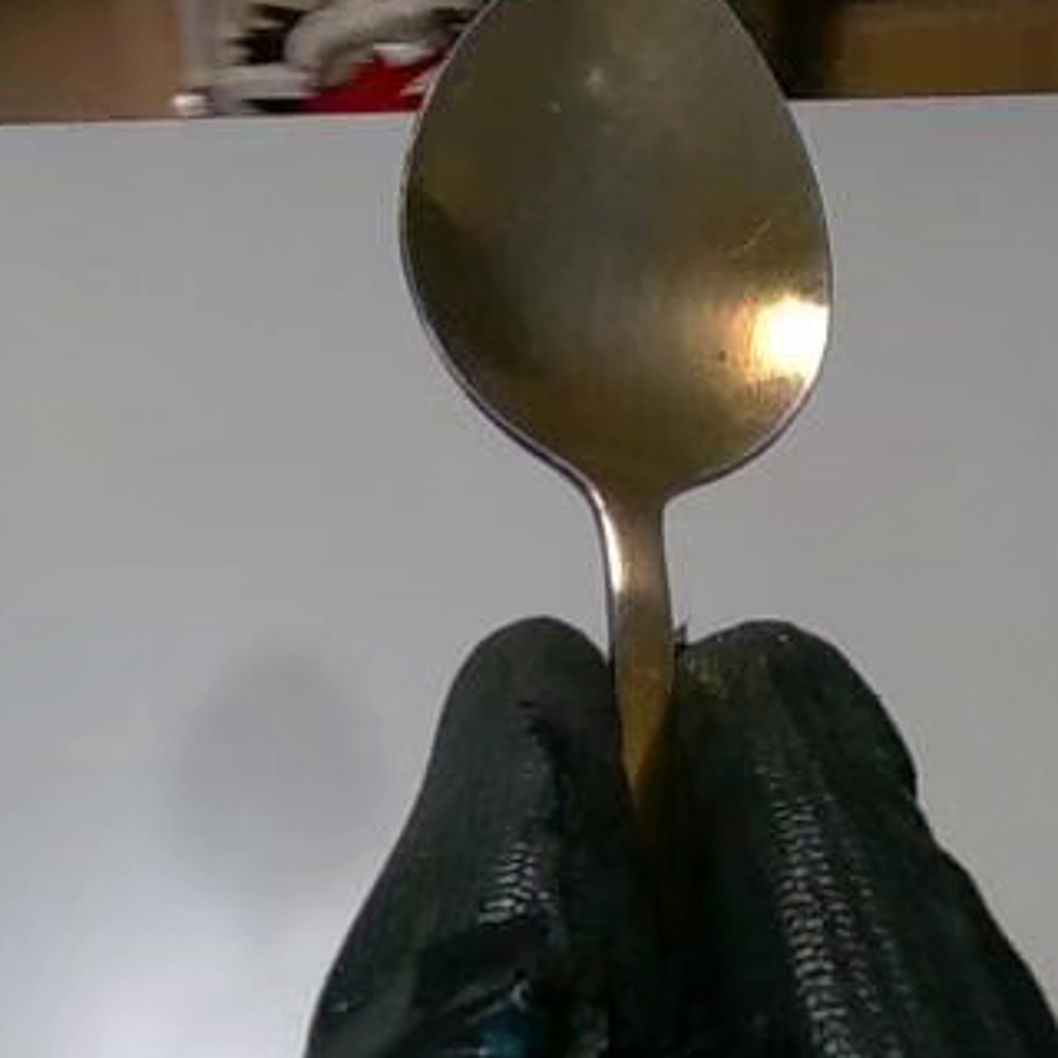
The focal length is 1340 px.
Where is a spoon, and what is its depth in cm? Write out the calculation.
Position in the image: (610, 196)
Opposite edges: (498, 421), (827, 276)
Apparent span = sqrt((827 - 498)^2 + (421 - 276)^2) = 360 px
True span ≈ 3.5 cm
Depth = focal length * true span / apparent span = 1340 * 3.5 / 360 = 13.0 cm
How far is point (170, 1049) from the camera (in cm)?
23.1
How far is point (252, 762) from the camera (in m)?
0.284
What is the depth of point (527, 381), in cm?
12.1
